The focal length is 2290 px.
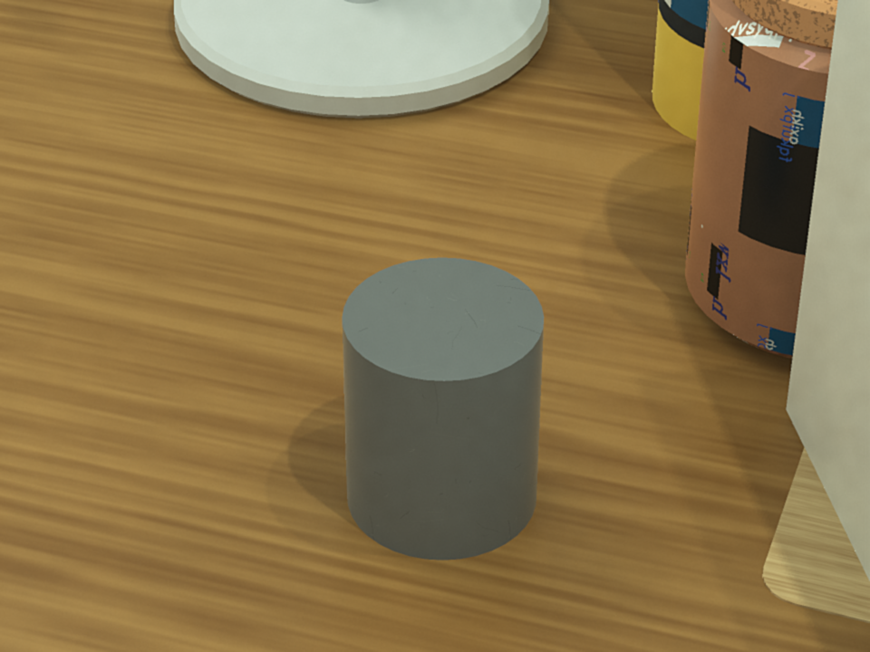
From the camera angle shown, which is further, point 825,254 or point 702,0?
point 702,0

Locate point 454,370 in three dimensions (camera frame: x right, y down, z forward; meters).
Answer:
(0.005, 0.013, 0.641)

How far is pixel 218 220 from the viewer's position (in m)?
0.817

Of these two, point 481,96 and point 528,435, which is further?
point 481,96

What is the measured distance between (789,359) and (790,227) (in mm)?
57

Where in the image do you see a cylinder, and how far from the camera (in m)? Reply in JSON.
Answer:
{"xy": [442, 407], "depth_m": 0.643}

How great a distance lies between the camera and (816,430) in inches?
27.76

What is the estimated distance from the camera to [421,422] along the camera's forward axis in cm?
64.8

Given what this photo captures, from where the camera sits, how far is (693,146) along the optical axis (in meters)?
0.856

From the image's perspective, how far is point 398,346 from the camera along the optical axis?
650 mm

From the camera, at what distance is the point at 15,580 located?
2.206 ft

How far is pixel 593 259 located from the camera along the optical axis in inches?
31.47

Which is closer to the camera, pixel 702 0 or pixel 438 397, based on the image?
pixel 438 397

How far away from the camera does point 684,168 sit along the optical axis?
2.769 ft

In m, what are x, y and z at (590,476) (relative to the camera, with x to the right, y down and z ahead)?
(0.048, 0.047, 0.709)

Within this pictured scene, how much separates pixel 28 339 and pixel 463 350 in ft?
0.602

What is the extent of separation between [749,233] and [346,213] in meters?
0.162

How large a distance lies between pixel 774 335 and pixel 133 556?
21.9 cm
